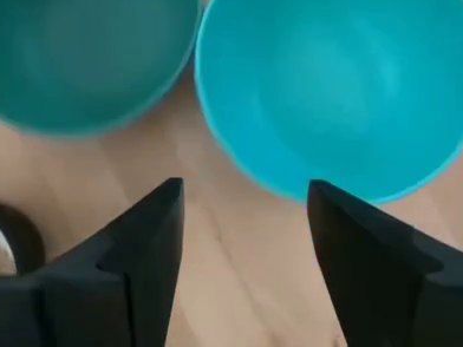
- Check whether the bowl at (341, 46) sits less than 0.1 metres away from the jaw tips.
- No.
